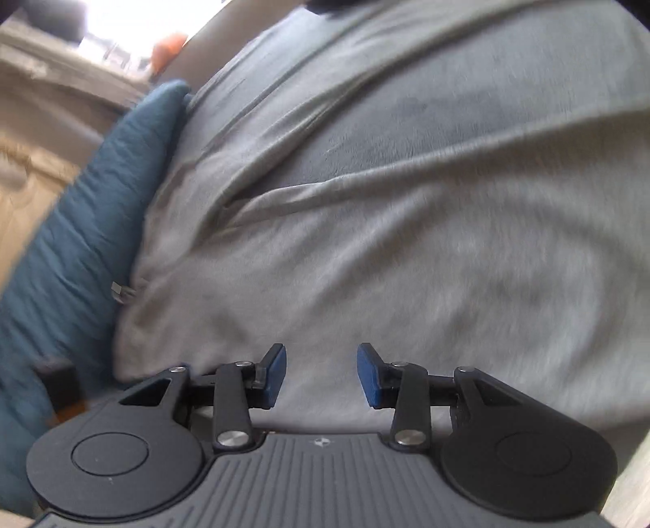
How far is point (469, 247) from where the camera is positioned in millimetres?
178

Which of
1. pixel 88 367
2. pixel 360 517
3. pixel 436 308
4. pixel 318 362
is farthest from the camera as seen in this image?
pixel 88 367

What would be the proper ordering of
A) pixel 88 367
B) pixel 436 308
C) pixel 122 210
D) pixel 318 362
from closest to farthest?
pixel 436 308, pixel 318 362, pixel 88 367, pixel 122 210

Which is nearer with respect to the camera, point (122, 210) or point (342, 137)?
point (342, 137)

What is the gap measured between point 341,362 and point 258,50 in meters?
0.743

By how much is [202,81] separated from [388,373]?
1.628m

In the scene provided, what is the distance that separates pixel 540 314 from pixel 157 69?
1793mm

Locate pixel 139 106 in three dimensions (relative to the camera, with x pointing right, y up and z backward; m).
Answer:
(-0.510, 0.476, -0.608)

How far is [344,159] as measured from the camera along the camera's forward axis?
268 mm

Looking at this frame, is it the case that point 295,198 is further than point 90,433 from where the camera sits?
Yes

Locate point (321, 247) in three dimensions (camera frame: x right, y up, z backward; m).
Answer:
(-0.004, 0.027, -0.250)

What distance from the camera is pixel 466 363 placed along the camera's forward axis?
160mm

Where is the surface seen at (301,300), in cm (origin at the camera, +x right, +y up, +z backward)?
(-2.0, -1.7, -24.7)

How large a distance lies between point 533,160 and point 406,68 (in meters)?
0.182

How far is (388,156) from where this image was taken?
0.775ft

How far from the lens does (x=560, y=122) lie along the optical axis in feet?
0.489

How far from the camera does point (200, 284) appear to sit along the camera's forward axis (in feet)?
1.144

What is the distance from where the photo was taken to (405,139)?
0.231m

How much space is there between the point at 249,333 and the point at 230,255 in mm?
98

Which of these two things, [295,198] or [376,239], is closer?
[376,239]

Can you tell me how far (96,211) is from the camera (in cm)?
47.8

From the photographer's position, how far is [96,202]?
19.24 inches

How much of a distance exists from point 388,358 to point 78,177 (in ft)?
2.811
